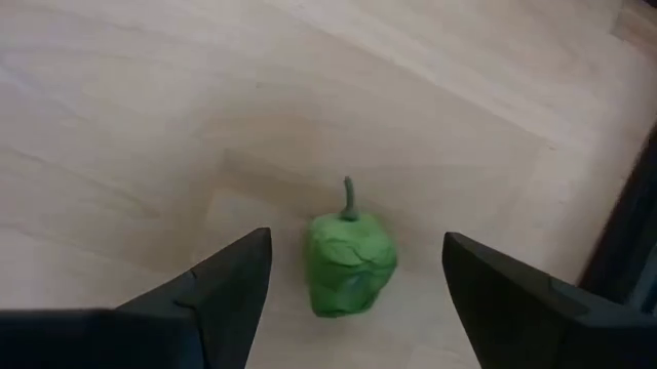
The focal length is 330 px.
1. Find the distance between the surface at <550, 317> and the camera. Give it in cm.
It's about 6.2 centimetres away.
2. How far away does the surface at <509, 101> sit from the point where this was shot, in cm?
It's roughly 11.9 centimetres from the lens.
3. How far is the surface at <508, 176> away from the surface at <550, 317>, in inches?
Straight line: 2.9 inches.
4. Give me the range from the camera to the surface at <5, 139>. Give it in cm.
It's roughly 9.6 centimetres from the lens.
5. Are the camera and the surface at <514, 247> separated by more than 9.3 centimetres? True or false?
true
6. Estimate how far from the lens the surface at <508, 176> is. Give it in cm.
Roughly 12.4 centimetres from the viewpoint.
